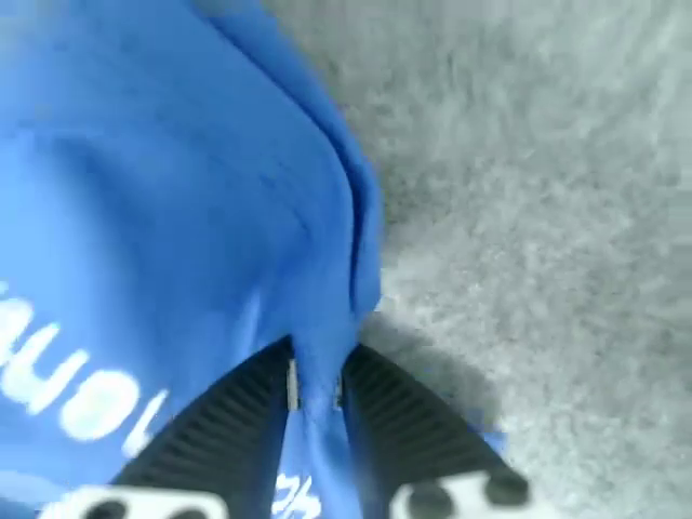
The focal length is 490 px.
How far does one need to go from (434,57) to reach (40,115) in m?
0.09

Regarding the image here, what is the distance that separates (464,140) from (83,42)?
3.48 inches

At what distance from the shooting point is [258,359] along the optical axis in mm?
117

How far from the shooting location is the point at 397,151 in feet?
0.40

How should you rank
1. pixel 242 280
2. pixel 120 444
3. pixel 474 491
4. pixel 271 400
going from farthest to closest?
pixel 120 444
pixel 242 280
pixel 271 400
pixel 474 491

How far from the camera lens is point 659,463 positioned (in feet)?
0.57

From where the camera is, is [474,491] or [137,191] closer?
[474,491]

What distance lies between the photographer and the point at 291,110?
0.362 feet

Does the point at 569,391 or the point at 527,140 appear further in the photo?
the point at 569,391

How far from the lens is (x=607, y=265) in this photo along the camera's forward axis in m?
0.14

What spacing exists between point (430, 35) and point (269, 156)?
4.6 cm

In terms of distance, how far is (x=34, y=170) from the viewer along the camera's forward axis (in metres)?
0.11

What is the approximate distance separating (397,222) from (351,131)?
0.091 feet

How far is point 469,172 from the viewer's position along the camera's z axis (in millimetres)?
126

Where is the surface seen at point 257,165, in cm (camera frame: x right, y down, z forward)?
(-2.1, -2.3, 11.6)

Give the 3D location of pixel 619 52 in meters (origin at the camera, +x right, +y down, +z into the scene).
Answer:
(0.064, -0.049, 0.115)

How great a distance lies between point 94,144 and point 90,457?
102 mm

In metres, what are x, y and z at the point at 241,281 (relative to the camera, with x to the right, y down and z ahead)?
(-0.028, 0.006, 0.131)

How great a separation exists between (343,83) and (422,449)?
0.08 metres

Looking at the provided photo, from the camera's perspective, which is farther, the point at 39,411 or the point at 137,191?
the point at 39,411

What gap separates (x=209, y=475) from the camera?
8.4 cm

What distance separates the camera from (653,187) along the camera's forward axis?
131 mm

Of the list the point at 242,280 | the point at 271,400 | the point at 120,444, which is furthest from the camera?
the point at 120,444
